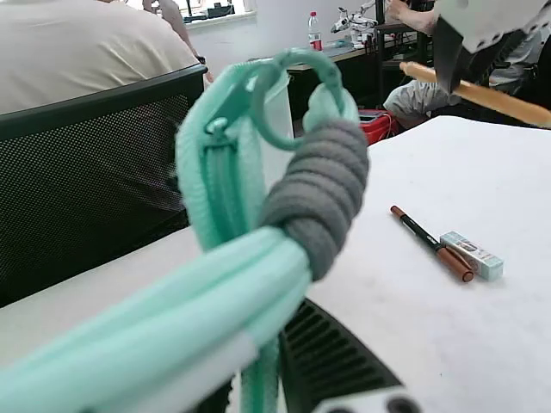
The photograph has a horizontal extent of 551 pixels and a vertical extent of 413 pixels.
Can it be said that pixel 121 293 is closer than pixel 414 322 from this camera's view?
No

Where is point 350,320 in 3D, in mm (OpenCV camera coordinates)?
(52, 82, 271)

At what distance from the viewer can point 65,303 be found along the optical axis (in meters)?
0.37

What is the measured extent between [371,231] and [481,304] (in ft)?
0.36

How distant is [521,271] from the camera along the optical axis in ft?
0.90

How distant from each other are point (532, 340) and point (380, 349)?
0.288 ft

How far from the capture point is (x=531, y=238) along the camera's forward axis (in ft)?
0.97

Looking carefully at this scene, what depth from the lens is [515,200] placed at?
1.100 ft

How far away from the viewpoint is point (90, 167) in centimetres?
51.8

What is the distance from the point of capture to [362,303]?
0.924ft

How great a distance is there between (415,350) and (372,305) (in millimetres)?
44

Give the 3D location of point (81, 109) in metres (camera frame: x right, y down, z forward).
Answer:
(-0.241, -0.116, 0.483)

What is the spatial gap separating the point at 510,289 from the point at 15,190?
536 mm

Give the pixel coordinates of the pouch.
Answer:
(225, 283)

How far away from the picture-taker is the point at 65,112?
47.6cm

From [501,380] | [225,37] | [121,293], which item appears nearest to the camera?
[501,380]

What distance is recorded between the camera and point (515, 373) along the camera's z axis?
0.22m

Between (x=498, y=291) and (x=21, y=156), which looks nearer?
(x=498, y=291)
